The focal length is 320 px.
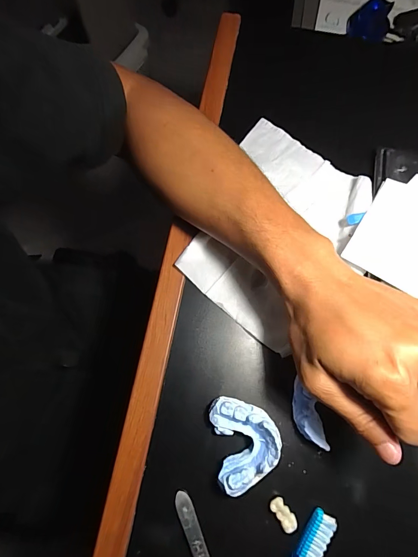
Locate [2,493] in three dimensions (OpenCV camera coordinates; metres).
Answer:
(-0.289, 0.300, 0.450)

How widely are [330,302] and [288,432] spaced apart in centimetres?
12.8

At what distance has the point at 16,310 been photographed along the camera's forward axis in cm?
33.4

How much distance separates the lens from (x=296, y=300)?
0.745ft

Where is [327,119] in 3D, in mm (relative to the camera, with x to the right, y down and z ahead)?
(182, -244, 495)

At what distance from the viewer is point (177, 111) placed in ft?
0.88

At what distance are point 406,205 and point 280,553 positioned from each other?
12.24 inches

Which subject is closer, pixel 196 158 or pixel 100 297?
pixel 196 158

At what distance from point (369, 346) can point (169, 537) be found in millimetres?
213

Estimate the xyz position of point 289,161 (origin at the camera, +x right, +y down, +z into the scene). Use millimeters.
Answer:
(82, -118, 327)

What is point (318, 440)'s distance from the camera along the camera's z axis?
0.827 feet

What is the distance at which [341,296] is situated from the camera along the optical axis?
0.21 m

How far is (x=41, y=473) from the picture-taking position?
44.5 cm

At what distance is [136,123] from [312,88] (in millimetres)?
317

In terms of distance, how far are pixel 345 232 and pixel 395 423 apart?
17.7cm

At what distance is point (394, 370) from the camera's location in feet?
0.58

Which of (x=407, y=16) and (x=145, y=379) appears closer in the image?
(x=145, y=379)

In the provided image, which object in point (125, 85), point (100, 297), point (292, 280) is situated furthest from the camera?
point (100, 297)

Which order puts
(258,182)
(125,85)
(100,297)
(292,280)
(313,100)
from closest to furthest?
(292,280) < (258,182) < (125,85) < (313,100) < (100,297)

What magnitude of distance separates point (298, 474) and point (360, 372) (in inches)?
5.16

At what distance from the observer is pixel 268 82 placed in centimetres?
47.1

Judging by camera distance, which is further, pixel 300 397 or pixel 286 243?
pixel 300 397

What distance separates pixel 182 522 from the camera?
0.821 feet
